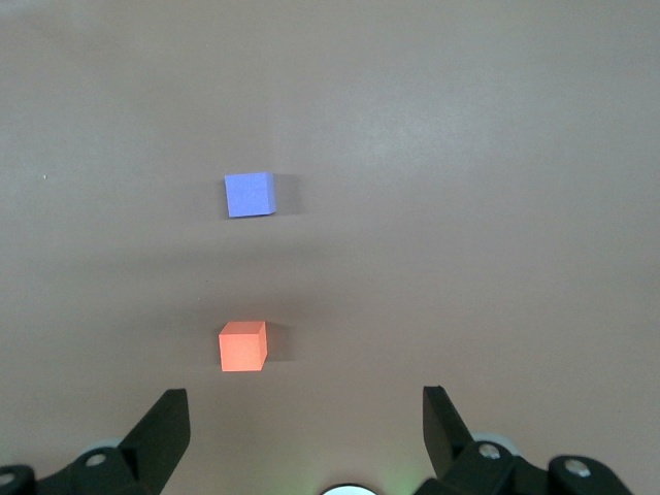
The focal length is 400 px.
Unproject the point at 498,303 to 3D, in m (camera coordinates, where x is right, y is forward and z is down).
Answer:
(0.269, 0.646, 0.089)

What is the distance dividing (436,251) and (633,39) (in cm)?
41.1

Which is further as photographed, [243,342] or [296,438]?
[296,438]

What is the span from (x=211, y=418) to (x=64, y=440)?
27.7cm

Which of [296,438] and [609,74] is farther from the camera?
[296,438]

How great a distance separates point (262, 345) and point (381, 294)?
20.7cm

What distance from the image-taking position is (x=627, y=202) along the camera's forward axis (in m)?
0.611

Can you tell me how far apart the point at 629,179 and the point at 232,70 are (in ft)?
2.056

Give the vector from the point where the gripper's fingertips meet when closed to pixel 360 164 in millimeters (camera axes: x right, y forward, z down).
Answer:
(54, 451, -190)

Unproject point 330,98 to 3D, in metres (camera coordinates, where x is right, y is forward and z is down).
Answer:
(-0.003, 0.599, -0.227)

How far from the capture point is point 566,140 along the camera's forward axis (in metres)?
0.598

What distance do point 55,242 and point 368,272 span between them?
0.517 metres

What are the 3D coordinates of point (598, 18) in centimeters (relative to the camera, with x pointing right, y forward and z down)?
(38.1, 56.8, -33.2)

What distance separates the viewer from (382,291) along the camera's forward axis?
25.54 inches

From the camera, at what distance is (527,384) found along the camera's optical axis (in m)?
0.669

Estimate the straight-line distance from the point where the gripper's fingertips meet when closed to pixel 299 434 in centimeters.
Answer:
60.0

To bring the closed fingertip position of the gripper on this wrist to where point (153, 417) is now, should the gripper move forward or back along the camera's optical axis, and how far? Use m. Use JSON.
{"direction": "back", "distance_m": 0.034}

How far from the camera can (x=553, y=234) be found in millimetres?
624

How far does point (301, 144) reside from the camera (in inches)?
24.09

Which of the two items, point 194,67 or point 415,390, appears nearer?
point 194,67

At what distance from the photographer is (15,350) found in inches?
26.99

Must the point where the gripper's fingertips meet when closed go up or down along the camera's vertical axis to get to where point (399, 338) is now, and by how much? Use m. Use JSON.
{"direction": "down", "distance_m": 0.089}

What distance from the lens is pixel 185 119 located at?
610 mm

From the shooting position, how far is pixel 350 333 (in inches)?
26.11

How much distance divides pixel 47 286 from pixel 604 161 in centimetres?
91.6
